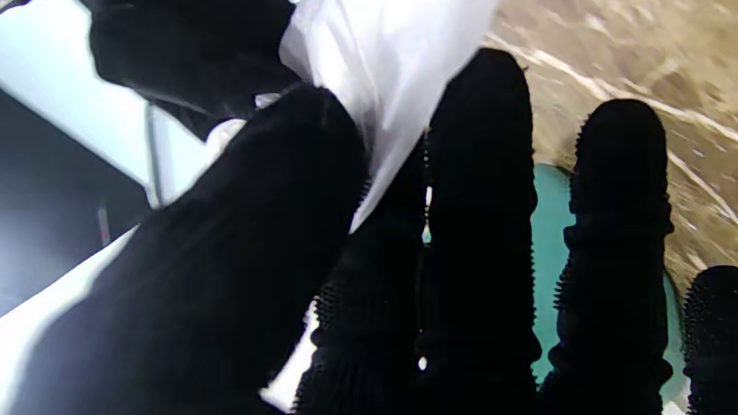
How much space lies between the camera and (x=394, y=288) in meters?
0.116

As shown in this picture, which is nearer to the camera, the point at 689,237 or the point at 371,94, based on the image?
the point at 371,94

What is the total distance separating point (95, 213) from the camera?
3140 mm

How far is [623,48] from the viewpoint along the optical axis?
0.573ft

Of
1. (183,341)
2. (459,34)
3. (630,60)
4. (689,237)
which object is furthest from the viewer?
(689,237)

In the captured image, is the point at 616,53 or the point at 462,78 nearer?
the point at 462,78

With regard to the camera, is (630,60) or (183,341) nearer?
(183,341)

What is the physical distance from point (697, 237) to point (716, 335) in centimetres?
12.2

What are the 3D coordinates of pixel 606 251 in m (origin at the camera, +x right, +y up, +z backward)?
(0.054, -0.010, -0.107)

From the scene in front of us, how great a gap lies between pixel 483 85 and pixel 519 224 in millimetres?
32

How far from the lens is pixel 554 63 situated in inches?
9.48

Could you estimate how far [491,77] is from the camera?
10.3 cm

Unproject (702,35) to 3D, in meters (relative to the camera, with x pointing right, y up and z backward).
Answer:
(0.096, 0.050, -0.133)

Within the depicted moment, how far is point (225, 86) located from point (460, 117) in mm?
97

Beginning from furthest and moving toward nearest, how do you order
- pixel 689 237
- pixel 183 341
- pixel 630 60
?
1. pixel 689 237
2. pixel 630 60
3. pixel 183 341

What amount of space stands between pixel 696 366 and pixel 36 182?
3434 mm

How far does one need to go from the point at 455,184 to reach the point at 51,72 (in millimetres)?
3222

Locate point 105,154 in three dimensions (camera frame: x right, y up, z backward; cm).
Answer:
(-150.3, 30.5, -320.3)

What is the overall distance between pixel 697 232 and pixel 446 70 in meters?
0.173

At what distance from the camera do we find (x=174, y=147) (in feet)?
7.570

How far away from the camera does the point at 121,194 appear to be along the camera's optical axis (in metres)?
3.239

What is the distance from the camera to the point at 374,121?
0.105m

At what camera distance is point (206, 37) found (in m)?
0.178
